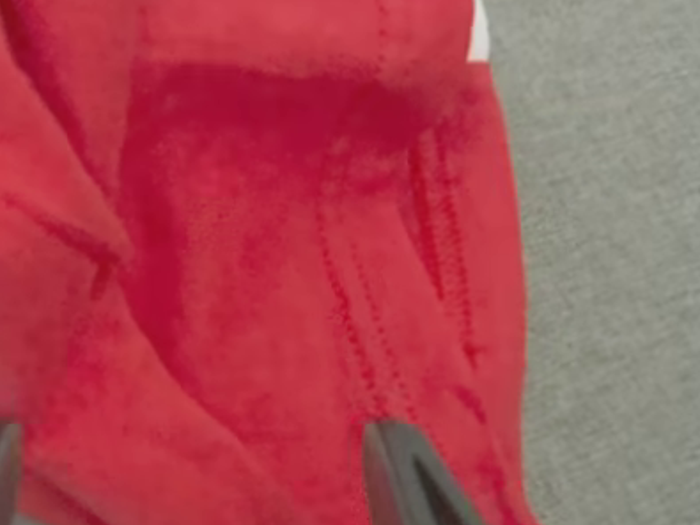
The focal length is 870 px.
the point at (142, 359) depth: 12.2 centimeters
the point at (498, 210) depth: 16.8 centimeters
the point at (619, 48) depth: 22.2 centimeters
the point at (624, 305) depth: 17.8 centimeters
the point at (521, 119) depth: 19.7 centimeters
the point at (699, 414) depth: 17.0 centimeters
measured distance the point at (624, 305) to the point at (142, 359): 9.8 centimeters
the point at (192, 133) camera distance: 14.2 centimeters
